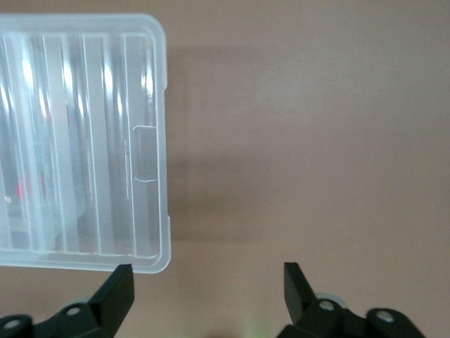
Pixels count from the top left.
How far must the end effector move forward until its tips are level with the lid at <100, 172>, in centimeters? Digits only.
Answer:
33.5
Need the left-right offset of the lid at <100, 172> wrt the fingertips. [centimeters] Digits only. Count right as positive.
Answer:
-21.5
